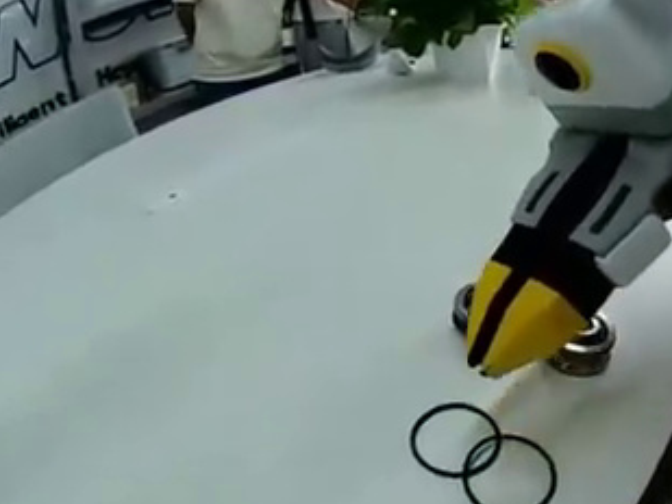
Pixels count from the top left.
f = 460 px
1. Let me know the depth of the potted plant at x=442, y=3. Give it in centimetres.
around 80 cm
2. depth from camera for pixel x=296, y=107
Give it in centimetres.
around 89 cm
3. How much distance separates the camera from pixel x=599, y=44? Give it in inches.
around 6 in
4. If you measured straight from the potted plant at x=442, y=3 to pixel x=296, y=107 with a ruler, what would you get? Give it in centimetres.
around 35 cm
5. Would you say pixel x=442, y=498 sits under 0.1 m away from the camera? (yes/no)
no
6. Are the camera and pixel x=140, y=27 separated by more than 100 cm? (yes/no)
yes
